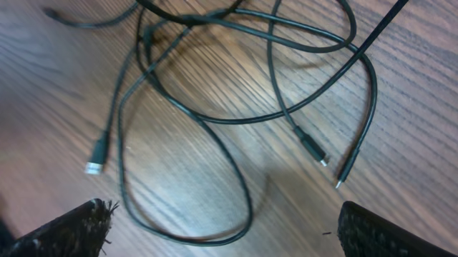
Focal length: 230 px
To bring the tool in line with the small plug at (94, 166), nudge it left.
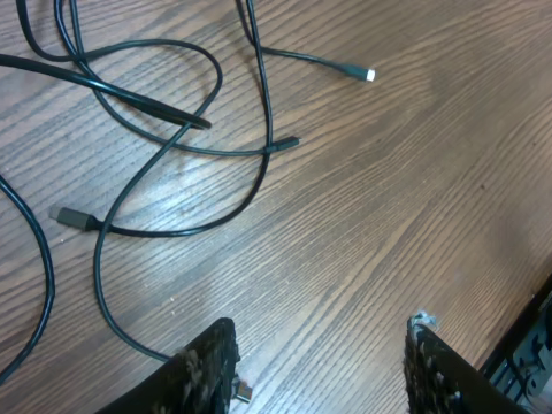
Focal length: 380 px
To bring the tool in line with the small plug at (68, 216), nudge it left.
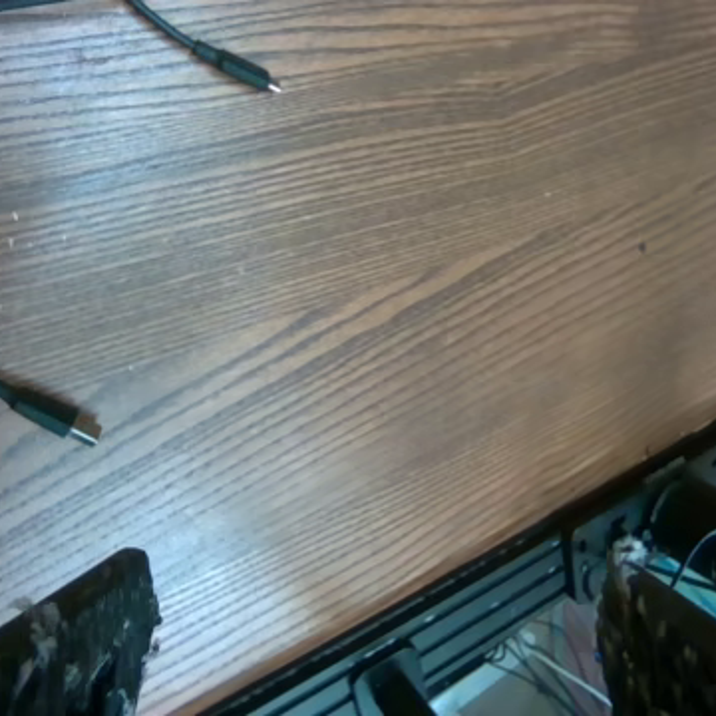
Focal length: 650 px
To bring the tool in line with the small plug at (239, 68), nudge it left.
